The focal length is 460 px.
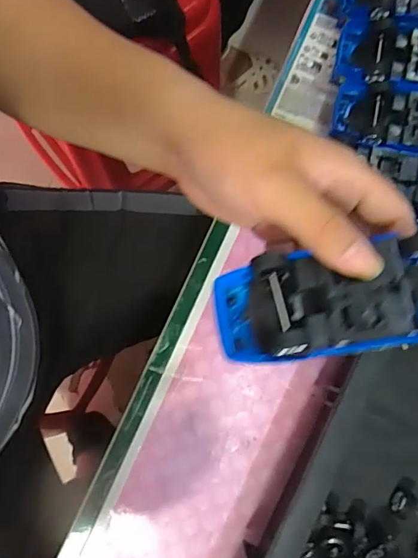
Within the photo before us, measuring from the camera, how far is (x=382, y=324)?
0.740ft

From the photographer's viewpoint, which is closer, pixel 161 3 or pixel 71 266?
pixel 71 266

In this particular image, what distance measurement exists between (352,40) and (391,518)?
397 mm

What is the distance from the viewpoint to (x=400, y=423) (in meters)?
0.39

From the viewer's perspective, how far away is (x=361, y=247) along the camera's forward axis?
0.23m

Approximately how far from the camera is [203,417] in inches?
14.88

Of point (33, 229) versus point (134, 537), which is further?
point (33, 229)

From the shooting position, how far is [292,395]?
386mm

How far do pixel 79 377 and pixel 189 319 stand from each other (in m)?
0.79

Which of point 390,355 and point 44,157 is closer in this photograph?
point 390,355

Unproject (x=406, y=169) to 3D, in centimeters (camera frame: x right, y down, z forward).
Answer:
(15.9, -8.9, 37.9)

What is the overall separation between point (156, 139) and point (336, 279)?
12.7 cm

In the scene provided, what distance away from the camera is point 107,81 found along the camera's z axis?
0.28m

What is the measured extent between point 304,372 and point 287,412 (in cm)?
3.5

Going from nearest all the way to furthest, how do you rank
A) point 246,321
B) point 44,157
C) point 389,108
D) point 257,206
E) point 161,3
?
point 257,206 → point 246,321 → point 389,108 → point 161,3 → point 44,157

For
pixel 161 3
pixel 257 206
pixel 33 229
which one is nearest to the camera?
pixel 257 206

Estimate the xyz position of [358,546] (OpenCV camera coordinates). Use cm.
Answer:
(10.9, 19.7, 35.4)

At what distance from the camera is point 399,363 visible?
0.39m

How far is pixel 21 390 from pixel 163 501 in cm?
16.7

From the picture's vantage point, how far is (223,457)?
374 millimetres

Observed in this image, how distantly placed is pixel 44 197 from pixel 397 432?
0.43 metres

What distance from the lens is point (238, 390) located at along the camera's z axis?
382mm

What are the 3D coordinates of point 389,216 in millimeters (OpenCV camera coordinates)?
(96, -34, 252)
